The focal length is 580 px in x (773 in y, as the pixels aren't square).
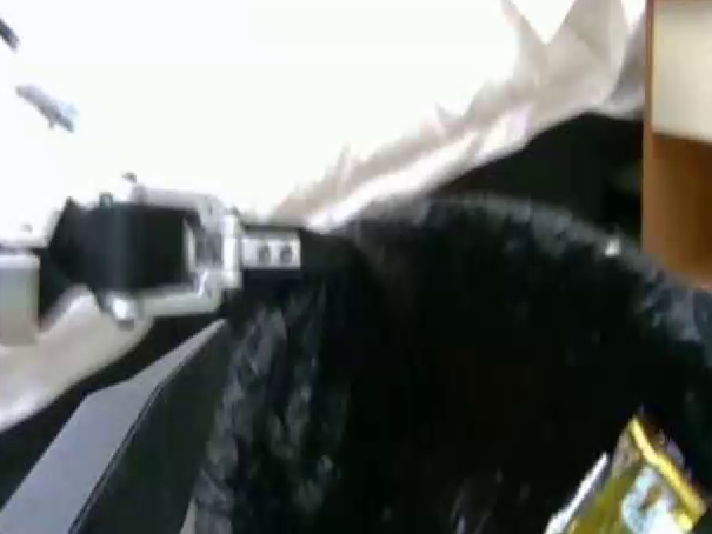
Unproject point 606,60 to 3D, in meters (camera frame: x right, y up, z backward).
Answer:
(0.330, 0.204, -0.726)

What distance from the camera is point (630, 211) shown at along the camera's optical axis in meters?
1.012

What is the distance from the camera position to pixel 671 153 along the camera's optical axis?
849mm

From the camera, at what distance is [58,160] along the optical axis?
19.39 inches

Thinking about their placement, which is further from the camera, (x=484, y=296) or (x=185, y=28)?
(x=185, y=28)

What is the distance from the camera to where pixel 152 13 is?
52.8cm

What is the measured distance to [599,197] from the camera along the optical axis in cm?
97.5

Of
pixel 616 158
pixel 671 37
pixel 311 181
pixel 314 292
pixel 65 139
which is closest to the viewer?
pixel 314 292

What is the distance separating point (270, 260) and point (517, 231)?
12.7 centimetres

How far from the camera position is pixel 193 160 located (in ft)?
1.776

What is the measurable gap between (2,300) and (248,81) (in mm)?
377

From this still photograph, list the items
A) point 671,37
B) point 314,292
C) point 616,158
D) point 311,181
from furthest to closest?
1. point 616,158
2. point 671,37
3. point 311,181
4. point 314,292

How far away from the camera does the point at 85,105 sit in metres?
0.501

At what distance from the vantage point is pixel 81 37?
0.503m

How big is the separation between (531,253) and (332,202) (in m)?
0.352

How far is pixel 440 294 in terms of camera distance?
0.319 metres

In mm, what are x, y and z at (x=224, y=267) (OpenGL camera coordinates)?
(-52, 0, -242)

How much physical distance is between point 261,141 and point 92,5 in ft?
0.532

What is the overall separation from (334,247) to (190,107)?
0.292 meters

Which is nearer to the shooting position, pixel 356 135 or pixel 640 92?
pixel 356 135

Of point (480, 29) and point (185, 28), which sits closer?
point (185, 28)

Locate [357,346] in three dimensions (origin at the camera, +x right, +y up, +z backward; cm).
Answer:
(0.2, -3.2, -31.8)

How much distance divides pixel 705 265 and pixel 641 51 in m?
0.320
